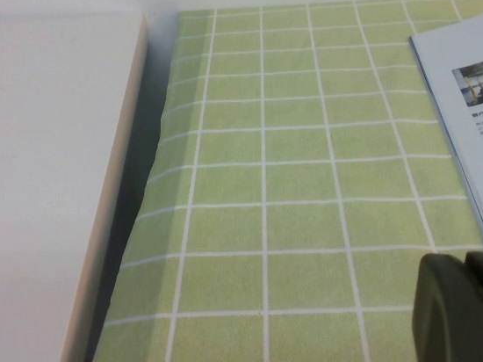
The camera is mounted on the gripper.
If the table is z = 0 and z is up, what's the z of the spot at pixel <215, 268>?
0 mm

